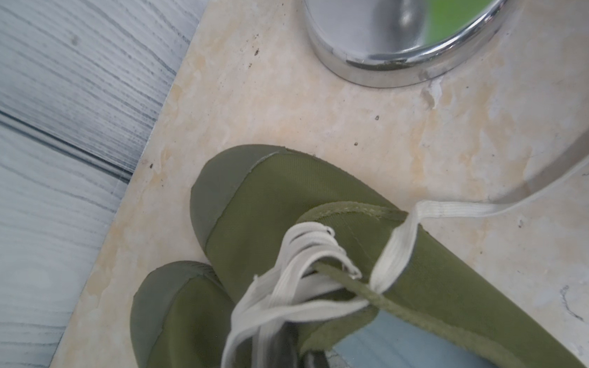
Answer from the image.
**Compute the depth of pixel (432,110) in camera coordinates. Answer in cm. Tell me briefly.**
About 15.9 cm from the camera.

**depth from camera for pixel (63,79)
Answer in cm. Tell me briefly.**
Somewhere near 19.5 cm.

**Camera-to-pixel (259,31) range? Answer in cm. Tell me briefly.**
About 21.6 cm from the camera.

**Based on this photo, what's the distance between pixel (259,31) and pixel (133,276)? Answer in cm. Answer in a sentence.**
They're about 23.6 cm apart.

